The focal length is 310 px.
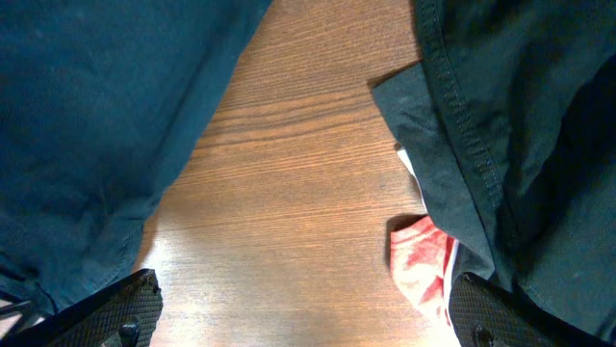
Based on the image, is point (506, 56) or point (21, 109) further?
point (21, 109)

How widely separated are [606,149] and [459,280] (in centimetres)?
15.7

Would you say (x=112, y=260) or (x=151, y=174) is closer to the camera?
(x=151, y=174)

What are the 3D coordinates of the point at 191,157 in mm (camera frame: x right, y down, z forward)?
(-103, -13, 283)

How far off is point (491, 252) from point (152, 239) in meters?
0.31

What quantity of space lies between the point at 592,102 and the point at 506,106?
0.140ft

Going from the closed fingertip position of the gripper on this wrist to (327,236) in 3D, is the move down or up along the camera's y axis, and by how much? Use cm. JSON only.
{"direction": "down", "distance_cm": 2.3}

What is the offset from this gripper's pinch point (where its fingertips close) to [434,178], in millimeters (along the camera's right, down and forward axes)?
(94, -30, 130)

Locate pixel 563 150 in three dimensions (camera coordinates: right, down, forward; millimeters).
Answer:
(159, -13, 191)

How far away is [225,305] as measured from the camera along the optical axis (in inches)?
13.32

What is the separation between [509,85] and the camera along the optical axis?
198mm

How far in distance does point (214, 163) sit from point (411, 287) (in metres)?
0.21

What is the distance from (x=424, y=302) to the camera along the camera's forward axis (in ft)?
0.91

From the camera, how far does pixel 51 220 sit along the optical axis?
0.32 meters

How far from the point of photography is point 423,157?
0.742ft

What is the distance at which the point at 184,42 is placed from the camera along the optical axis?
0.24m

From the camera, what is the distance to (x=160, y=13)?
23.4 cm

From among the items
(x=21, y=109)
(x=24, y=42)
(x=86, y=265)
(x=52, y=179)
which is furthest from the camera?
(x=86, y=265)

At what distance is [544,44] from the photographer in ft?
0.61

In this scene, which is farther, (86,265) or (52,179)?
(86,265)

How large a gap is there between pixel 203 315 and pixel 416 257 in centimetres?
24.4

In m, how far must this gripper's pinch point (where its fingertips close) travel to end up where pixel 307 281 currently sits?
0.22

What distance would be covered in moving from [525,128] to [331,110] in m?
0.13

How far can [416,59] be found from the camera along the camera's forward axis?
219 mm

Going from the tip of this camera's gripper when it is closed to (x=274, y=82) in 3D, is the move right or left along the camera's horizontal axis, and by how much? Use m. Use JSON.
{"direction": "left", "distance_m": 0.024}

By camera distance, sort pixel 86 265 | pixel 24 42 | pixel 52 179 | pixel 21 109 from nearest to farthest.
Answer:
1. pixel 24 42
2. pixel 21 109
3. pixel 52 179
4. pixel 86 265

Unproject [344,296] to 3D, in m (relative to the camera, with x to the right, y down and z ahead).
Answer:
(0.038, 0.121, 0.304)
